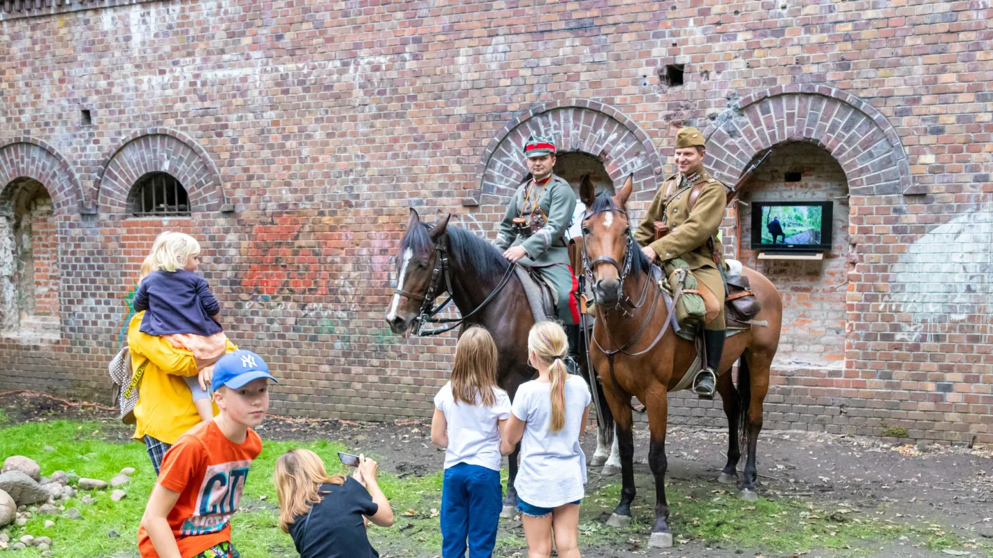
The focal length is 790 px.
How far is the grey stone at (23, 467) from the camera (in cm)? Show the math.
Opposite edges: (4, 461), (40, 470)
True size: about 30.1 cm
Size in pixels = sqrt((40 - 4)^2 + (470 - 461)^2) = 37 px
Distance = focal length * true size / size in pixels = 790 * 30.1 / 37 = 642.7 cm
